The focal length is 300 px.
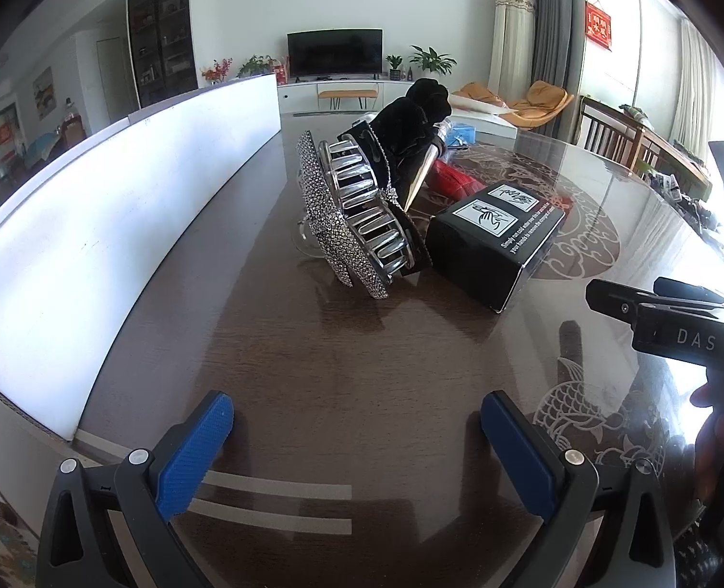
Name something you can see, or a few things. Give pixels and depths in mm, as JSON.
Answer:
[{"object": "black velvet scrunchie", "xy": [411, 116], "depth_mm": 189}, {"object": "black printed box", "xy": [497, 236], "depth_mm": 141}, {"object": "white board", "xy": [123, 207], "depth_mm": 126}]

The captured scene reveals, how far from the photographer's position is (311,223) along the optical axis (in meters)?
0.138

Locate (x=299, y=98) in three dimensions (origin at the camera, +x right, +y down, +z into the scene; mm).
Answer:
(-572, -1852, 2302)

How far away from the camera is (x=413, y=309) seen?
0.151 metres

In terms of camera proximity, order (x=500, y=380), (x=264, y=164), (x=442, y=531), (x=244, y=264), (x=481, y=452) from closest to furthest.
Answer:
(x=442, y=531), (x=481, y=452), (x=500, y=380), (x=244, y=264), (x=264, y=164)

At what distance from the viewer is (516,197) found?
17.7 centimetres

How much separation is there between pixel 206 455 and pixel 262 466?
2.5 cm

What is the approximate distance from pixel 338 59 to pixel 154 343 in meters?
3.031

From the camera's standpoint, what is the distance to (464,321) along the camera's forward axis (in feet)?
0.477

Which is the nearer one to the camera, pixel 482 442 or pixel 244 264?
pixel 482 442

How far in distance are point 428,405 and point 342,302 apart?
0.225ft

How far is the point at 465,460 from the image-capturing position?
0.317 feet

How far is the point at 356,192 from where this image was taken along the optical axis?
0.140 meters

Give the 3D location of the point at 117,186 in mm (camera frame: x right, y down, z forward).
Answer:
(-138, -64, 117)

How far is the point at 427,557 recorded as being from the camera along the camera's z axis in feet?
0.230

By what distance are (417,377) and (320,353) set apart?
0.148 ft

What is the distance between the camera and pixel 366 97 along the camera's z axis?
6.950 ft

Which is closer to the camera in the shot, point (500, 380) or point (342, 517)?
point (342, 517)
